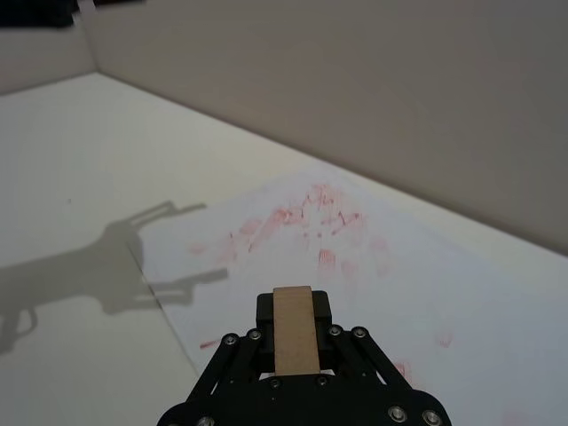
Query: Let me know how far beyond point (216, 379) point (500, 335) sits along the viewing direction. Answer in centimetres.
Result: 9.9 centimetres.
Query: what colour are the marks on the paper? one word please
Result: red
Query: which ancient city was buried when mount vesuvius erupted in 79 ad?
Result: pompeii was buried by the eruption.
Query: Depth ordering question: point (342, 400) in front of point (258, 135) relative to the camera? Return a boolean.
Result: True
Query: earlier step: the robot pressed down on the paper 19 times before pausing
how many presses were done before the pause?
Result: 19 presses
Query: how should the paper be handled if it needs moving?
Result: gently by an edge, without creasing it
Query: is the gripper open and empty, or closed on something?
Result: closed on a block
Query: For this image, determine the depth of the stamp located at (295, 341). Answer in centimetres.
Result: 14.2 centimetres.
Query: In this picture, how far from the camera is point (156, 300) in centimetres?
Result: 23.9 centimetres.
